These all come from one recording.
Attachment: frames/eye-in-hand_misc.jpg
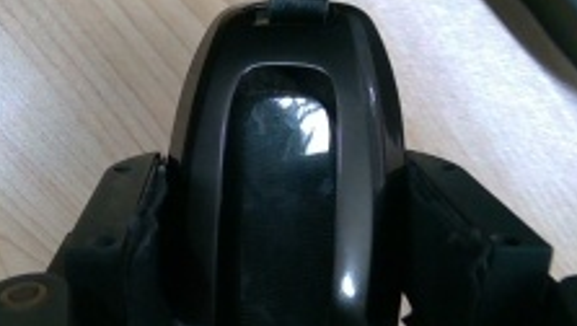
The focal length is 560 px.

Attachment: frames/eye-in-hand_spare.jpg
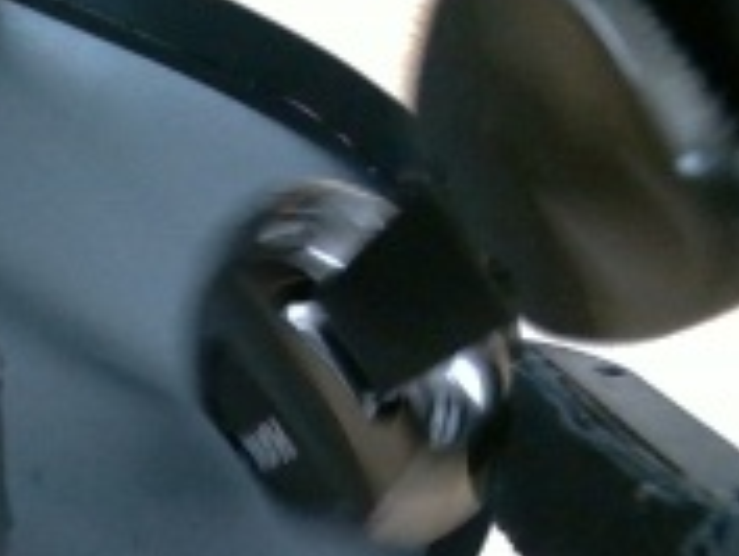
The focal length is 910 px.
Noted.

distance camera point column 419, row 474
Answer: approx. 0.118 m
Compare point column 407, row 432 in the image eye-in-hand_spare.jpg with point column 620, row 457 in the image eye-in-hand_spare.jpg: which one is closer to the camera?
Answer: point column 620, row 457 in the image eye-in-hand_spare.jpg
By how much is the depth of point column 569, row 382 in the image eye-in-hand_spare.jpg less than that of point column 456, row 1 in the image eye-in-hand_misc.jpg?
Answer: 0.086 m
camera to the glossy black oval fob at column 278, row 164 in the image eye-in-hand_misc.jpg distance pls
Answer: approx. 0.087 m
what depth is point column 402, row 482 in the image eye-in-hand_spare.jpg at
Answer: approx. 0.118 m
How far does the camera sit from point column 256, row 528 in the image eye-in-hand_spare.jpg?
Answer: approx. 0.193 m
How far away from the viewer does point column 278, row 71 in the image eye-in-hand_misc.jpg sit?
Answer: approx. 0.089 m
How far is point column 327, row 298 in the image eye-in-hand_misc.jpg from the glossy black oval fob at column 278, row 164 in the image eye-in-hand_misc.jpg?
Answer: approx. 0.022 m
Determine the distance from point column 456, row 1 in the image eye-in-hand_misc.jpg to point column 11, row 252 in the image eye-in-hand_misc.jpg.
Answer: approx. 0.180 m
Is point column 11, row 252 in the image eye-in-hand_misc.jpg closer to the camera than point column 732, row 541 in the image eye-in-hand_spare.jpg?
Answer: no
